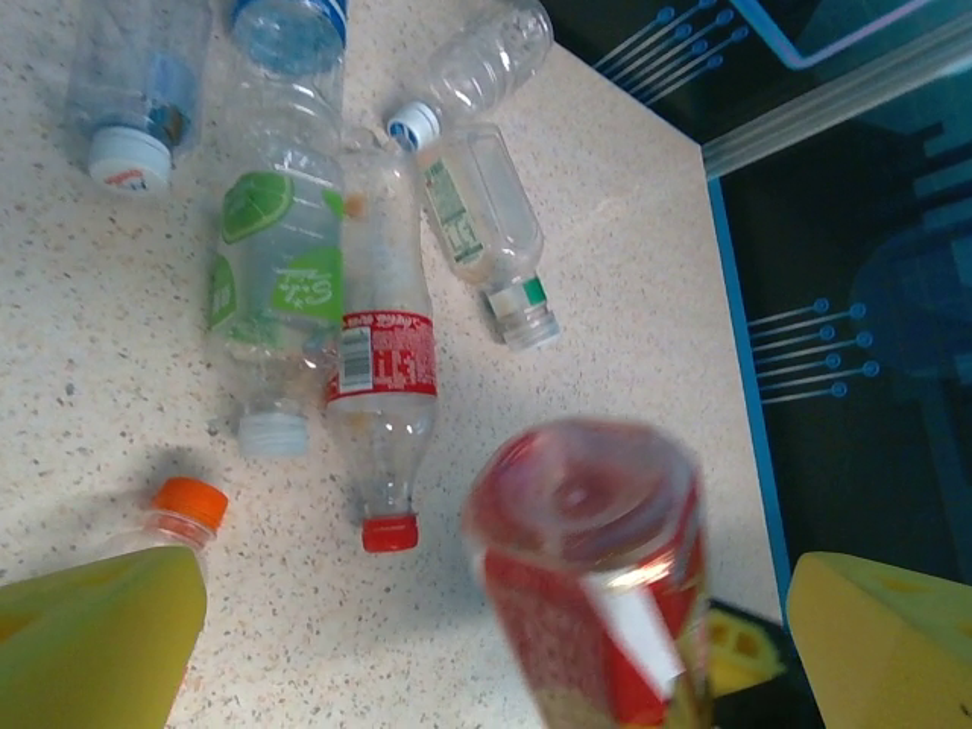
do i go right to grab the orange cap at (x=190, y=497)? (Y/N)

N

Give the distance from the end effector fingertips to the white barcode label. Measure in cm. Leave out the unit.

22.9

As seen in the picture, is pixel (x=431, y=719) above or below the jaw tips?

below

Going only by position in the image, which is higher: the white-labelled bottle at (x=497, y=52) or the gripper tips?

the white-labelled bottle at (x=497, y=52)

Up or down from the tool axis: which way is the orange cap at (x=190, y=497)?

down

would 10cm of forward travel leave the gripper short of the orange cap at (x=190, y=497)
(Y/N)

Y

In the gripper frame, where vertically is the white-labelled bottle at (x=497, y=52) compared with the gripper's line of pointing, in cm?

up: 8.0

